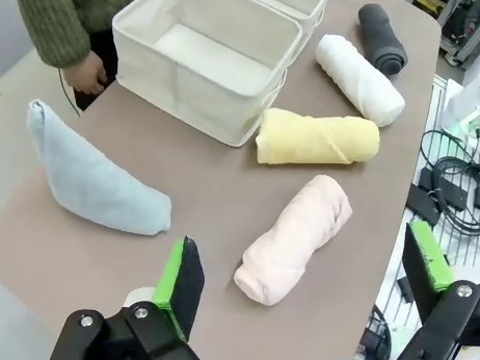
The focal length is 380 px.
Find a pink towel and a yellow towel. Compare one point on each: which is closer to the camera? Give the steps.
Pink towel: at (313, 217), depth ≈ 53.2 cm
Yellow towel: at (290, 137), depth ≈ 60.6 cm
Depths: 53.2 < 60.6
Answer: pink towel
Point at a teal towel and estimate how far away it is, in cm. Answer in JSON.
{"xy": [89, 184], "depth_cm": 44.9}
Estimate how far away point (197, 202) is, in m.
0.588
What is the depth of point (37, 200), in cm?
52.0
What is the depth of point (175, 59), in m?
0.551
